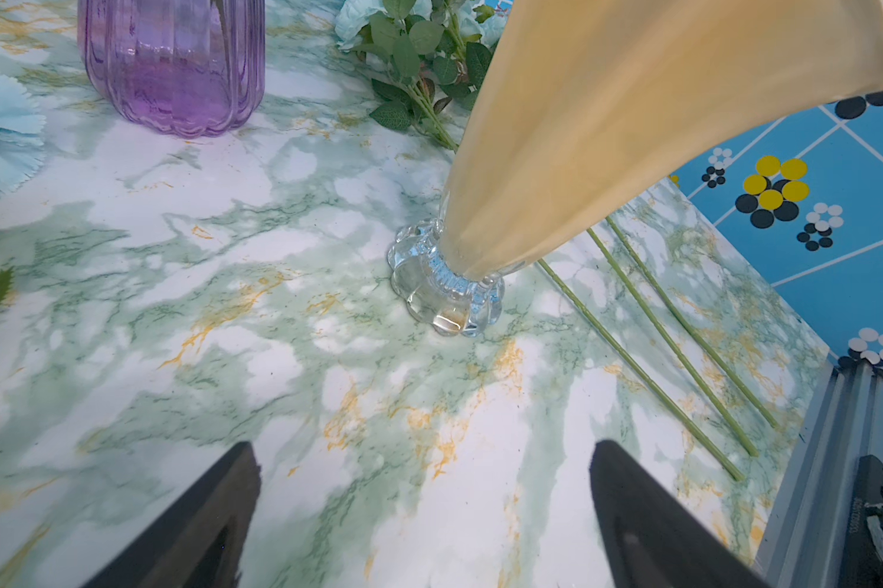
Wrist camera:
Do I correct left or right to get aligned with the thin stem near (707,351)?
right

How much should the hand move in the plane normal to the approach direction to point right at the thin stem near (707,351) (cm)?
28.8 centimetres right, 18.5 centimetres down

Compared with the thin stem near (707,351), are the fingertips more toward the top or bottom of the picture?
bottom

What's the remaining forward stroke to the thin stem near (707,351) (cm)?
about 24.1 centimetres

